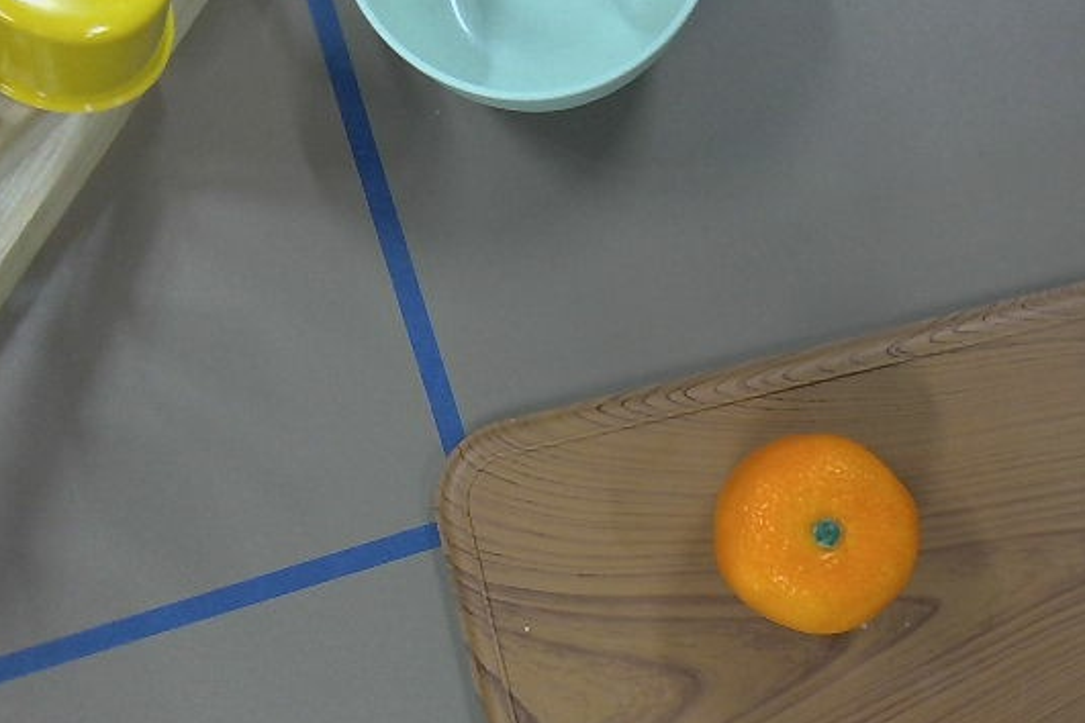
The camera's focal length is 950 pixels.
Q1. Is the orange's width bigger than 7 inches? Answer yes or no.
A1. no

